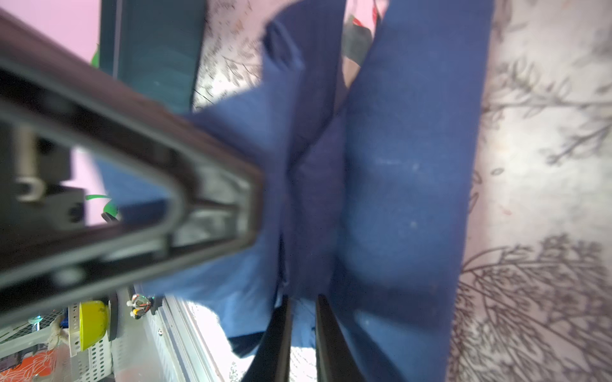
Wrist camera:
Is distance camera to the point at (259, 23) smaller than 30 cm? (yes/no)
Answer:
Yes
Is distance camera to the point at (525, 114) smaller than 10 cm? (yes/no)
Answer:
Yes
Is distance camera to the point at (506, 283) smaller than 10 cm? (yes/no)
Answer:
Yes
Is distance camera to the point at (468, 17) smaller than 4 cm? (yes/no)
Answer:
No
